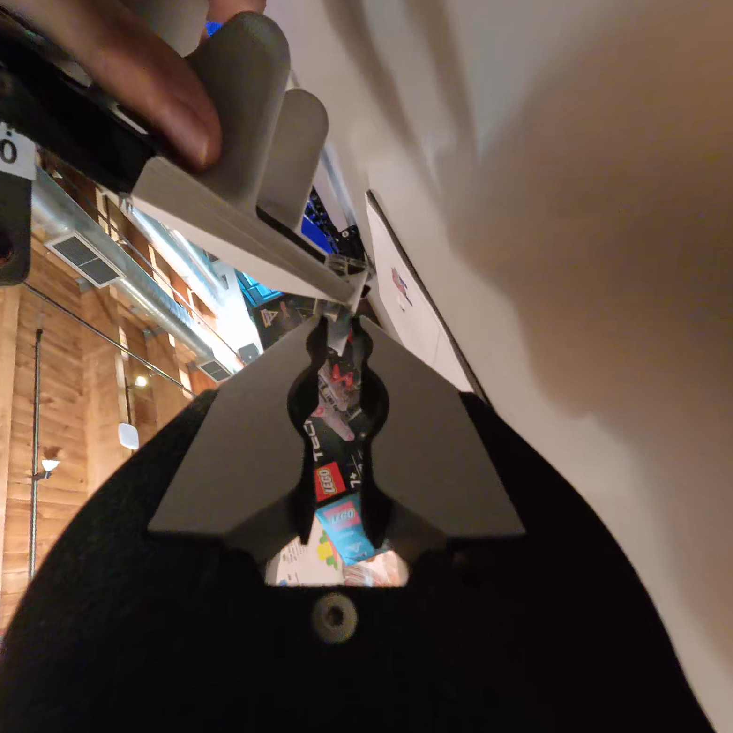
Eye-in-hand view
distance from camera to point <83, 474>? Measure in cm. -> 336.4 centimeters.
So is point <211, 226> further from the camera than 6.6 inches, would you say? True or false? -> False.
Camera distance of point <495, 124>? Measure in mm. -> 90 millimeters.
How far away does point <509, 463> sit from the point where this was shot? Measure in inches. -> 3.2 inches.
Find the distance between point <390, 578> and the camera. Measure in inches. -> 16.9 inches.
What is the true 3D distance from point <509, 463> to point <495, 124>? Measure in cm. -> 7.7 centimeters.
